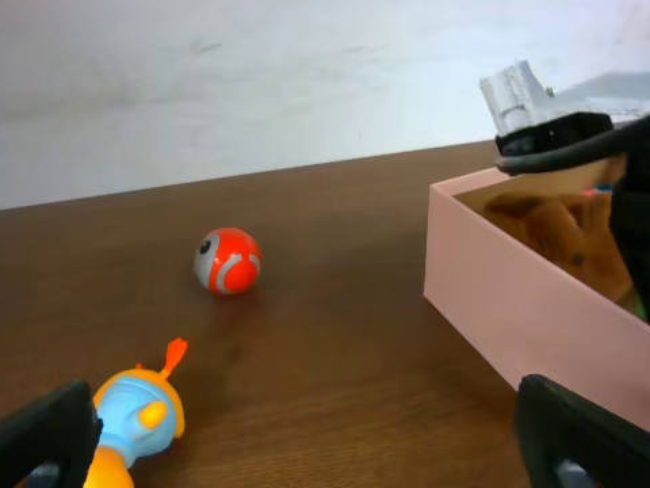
Query: Tell me how far the end effector's fingertips are from the box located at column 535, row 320.
A. 203 mm
B. 141 mm
C. 98 mm
Result: A.
Query: How much lateral travel brings the tool tip in line with the blue-and-orange toy?
A. left by 97 mm
B. right by 97 mm
Result: A.
Query: depth of the blue-and-orange toy
A. 244 mm
B. 118 mm
Result: A.
Query: What's the vertical misalignment between the gripper heading and the blue-and-orange toy, seen in the wrist cam?
A. up by 115 mm
B. down by 115 mm
Result: B.
